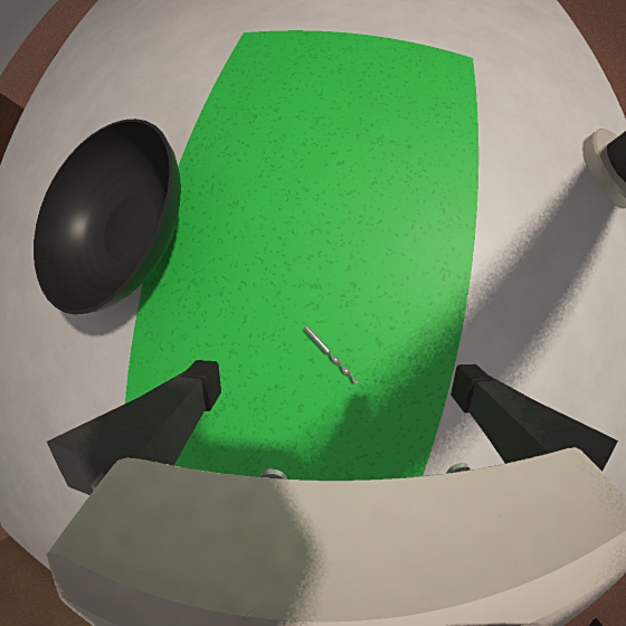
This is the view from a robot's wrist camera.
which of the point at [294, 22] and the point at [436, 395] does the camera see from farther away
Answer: The point at [294, 22]
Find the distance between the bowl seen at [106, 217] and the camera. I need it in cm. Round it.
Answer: 25 cm
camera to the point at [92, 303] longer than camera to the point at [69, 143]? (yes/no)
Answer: No
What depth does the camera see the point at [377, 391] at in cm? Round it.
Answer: 22 cm
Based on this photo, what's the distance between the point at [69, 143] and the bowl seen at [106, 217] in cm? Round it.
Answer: 18 cm
